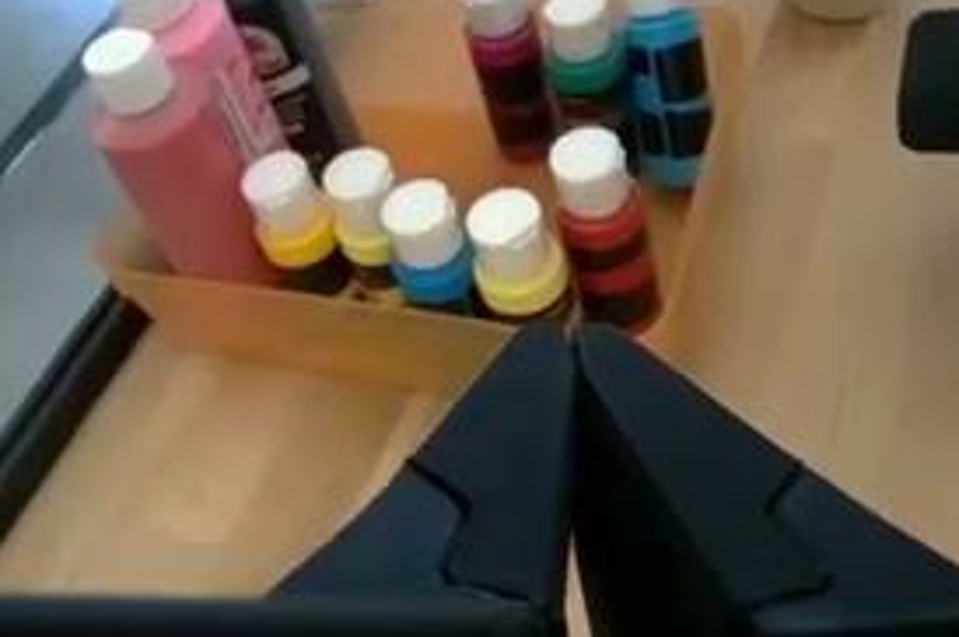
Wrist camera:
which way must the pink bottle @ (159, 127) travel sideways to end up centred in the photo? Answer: right
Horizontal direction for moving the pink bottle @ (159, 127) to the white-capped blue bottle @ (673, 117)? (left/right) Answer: right
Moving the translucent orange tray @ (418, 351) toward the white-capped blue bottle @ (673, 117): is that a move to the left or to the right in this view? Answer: right
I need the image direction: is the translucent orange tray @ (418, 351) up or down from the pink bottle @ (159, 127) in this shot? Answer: down
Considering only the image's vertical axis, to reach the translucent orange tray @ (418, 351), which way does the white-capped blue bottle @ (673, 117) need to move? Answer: down
